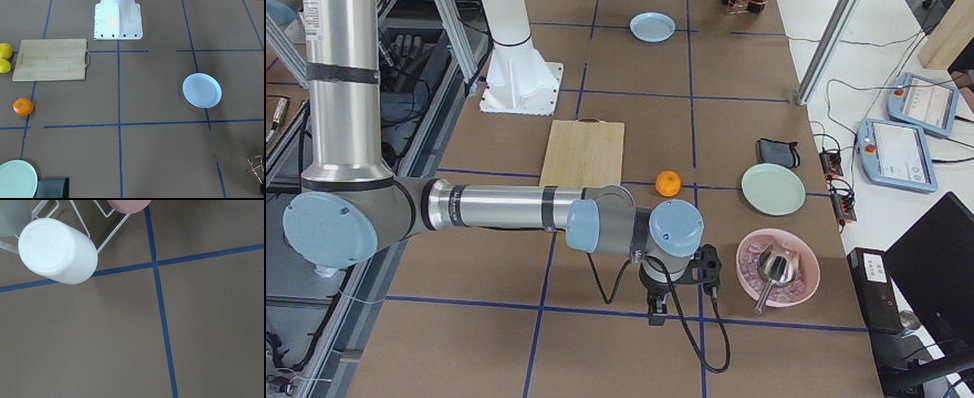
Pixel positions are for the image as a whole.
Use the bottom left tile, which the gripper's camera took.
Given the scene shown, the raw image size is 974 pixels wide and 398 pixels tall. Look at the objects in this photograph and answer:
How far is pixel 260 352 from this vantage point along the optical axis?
0.36m

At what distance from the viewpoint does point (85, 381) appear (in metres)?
0.36

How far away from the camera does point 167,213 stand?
34.2cm

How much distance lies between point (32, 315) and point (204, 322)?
1.047 ft

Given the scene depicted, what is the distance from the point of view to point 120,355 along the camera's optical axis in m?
0.36

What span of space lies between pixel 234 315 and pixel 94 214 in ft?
1.03

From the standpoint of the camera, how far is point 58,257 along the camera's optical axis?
0.633 feet

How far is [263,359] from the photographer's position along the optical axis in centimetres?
36.1

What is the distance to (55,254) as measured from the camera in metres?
0.19

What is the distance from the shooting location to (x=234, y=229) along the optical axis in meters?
0.34

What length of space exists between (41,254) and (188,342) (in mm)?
285

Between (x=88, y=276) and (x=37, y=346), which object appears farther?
(x=37, y=346)

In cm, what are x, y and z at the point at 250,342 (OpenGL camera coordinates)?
(22.2, -8.0, -35.9)

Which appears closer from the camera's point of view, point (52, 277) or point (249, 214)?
point (52, 277)

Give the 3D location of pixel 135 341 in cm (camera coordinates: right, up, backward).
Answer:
(0.6, -7.8, -35.8)

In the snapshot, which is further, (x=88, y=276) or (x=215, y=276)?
(x=215, y=276)

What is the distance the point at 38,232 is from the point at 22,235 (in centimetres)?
1.6

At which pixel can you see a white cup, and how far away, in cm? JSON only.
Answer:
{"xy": [58, 252], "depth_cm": 19.2}
